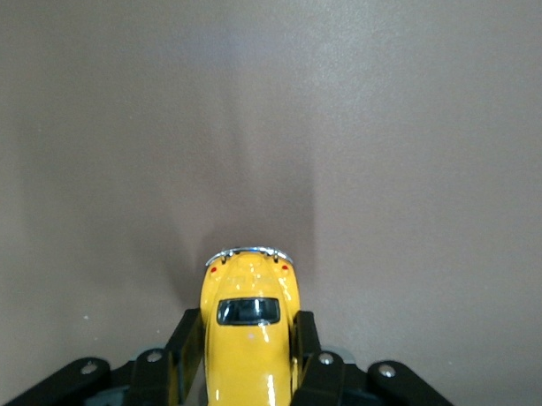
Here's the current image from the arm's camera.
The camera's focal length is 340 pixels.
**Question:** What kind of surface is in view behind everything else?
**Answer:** It is a smooth, slightly shiny greyish-brown surface.

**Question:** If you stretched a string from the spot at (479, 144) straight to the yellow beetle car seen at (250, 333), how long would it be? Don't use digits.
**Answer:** fourteen centimetres

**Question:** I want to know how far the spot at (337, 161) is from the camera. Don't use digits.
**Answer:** seventeen centimetres

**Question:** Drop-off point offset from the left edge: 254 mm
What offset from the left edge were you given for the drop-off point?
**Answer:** 254 mm

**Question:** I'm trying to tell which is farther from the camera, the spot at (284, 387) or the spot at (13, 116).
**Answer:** the spot at (13, 116)

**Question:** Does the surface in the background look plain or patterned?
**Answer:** Plain, with faint shadows

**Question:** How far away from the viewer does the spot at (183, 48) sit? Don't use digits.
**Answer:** sixteen centimetres

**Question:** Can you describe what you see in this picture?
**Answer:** A yellow toy car with a dark window and a silver bumper is held between two black gripper fingers in front of a plain greyish surface.

